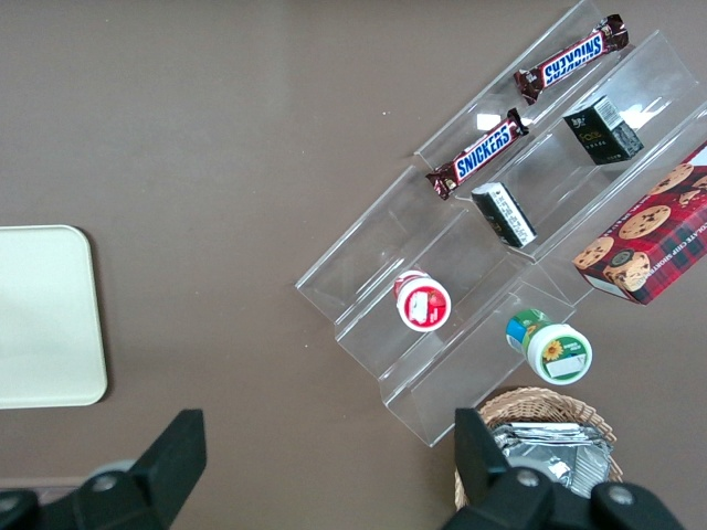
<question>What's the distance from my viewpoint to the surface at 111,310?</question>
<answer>It's about 0.599 meters away.</answer>
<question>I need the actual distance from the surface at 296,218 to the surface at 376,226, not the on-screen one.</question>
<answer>Estimated: 0.107 meters.</answer>
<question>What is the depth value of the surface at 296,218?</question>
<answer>0.589 meters from the camera.</answer>
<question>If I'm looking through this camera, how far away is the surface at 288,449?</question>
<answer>The depth is 0.633 meters.</answer>
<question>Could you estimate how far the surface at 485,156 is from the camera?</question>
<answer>Somewhere near 0.502 meters.</answer>
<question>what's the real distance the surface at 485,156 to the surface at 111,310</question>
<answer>roughly 0.526 meters</answer>
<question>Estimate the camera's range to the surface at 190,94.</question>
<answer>About 0.564 meters from the camera.</answer>
